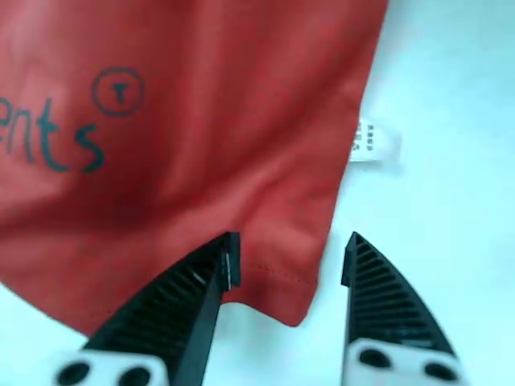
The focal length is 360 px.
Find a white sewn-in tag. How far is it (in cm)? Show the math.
Location: (374, 145)
Endpoints: (354, 139), (400, 150)
Size in pixels = √((400 - 354)² + (150 - 139)²) = 47 px
Real size ≈ 1.5 cm
Depth = focal length × real size / size in pixels = 360 × 1.5 / 47 = 11.5 cm
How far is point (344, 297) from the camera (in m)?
0.139
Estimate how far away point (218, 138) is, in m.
0.117
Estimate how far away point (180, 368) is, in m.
0.077
